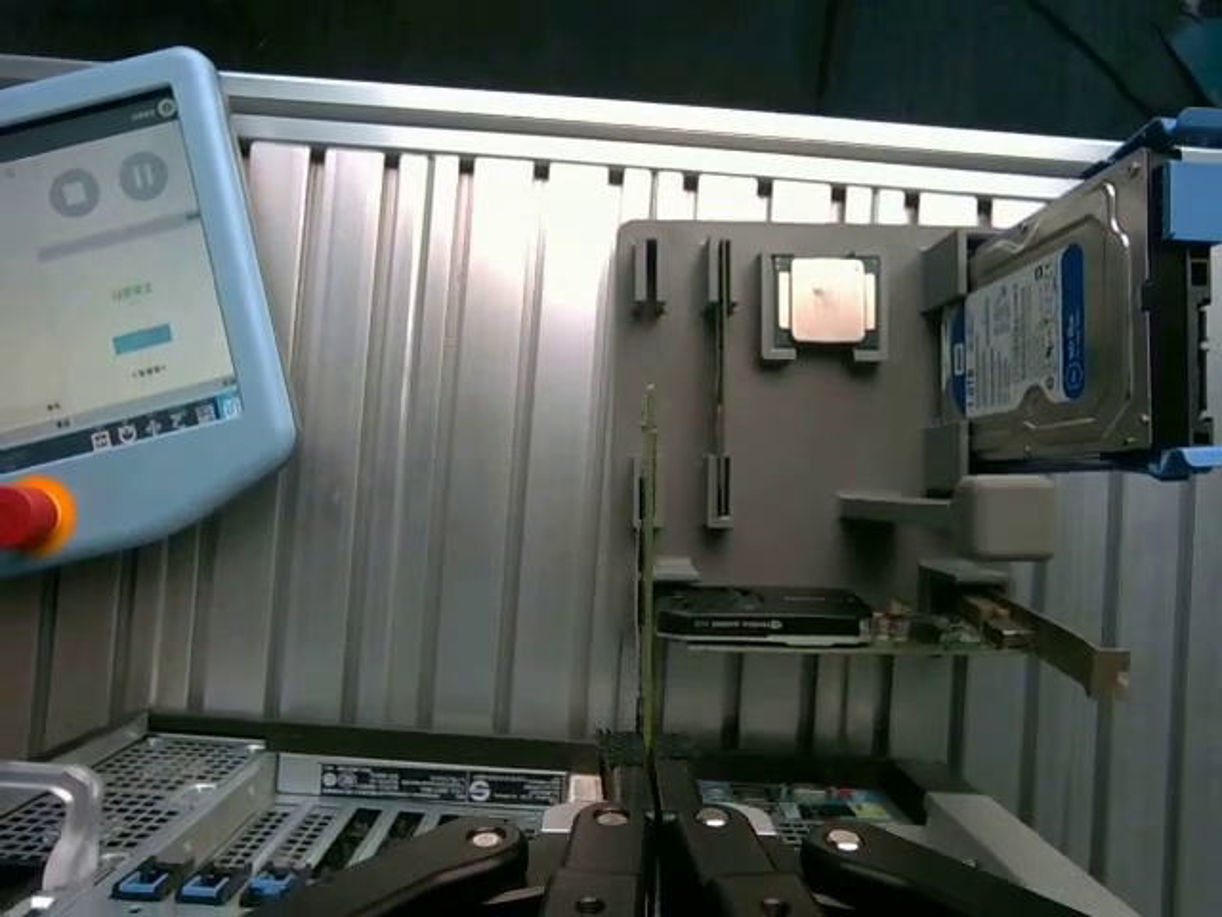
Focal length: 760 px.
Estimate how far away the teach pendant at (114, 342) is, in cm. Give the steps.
Physical size ≈ 22.9 cm
Edge pixels: (56, 75), (157, 538)
Apparent size = √((157 − 56)² + (538 − 75)²) = 474 px
Depth = focal length × physical size / apparent size = 760 × 22.9 / 474 = 36.7 cm
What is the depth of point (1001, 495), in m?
0.249
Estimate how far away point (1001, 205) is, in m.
0.401
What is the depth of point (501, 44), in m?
1.237
